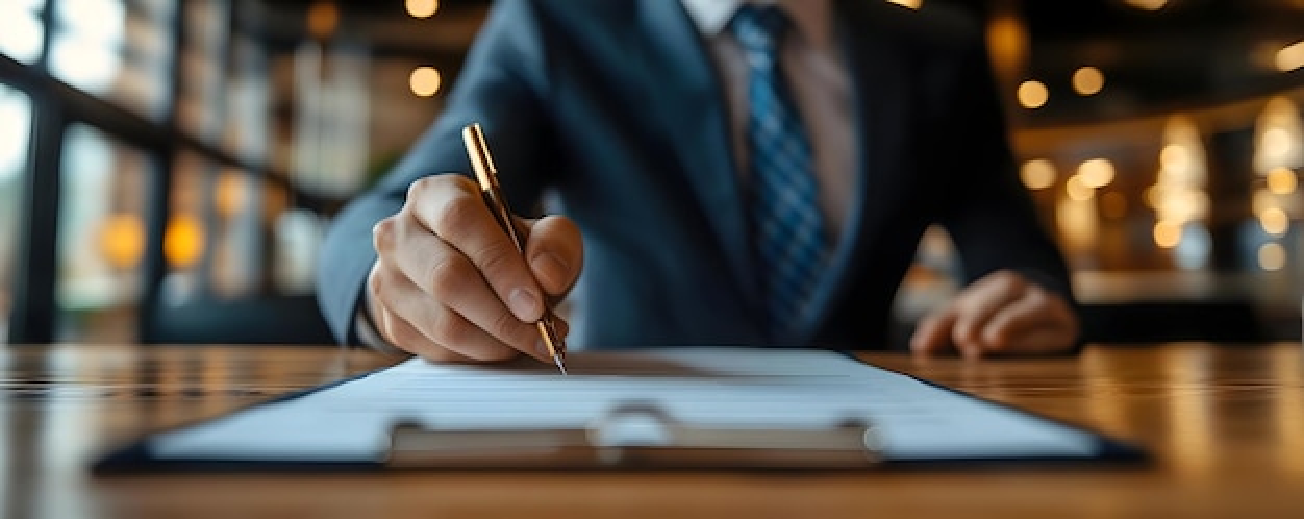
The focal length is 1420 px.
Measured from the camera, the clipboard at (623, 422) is 38.2 cm away.
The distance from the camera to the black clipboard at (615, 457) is 34.5 cm.
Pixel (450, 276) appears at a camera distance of 52.9 cm.
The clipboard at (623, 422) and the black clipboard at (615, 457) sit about 3.7 cm from each other.
